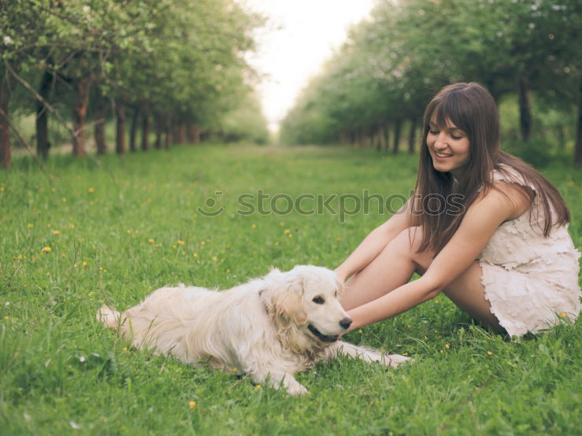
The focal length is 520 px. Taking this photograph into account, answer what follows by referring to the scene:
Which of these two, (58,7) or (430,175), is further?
(58,7)

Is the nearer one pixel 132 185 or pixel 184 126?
pixel 132 185

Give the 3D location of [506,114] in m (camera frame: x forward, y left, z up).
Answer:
(26.78, -11.33, 5.46)

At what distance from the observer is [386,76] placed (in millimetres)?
19586

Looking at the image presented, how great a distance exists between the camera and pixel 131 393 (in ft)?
10.3

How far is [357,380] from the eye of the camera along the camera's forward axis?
3429 millimetres

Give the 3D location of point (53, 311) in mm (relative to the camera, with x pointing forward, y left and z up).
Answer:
(4277, 1845, -728)

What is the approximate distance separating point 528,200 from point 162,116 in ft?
104

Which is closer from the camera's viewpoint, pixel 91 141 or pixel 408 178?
pixel 408 178

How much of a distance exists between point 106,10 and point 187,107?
21960 millimetres

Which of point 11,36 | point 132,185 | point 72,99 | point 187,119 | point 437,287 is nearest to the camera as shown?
point 437,287

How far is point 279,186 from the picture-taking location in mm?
14588

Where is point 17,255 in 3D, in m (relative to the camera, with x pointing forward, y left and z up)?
(5.33, 2.64, -0.36)

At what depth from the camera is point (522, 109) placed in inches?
645

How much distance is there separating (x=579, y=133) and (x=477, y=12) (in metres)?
4.33

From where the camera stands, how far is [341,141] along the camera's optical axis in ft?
214

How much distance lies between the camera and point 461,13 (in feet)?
47.7

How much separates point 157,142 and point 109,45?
27560 millimetres

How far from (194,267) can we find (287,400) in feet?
9.17

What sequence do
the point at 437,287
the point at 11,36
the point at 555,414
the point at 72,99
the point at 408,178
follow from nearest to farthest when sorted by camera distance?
the point at 555,414 → the point at 437,287 → the point at 11,36 → the point at 408,178 → the point at 72,99

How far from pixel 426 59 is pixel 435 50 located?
456mm

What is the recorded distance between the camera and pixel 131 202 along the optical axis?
8.83 m

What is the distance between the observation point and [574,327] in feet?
11.8
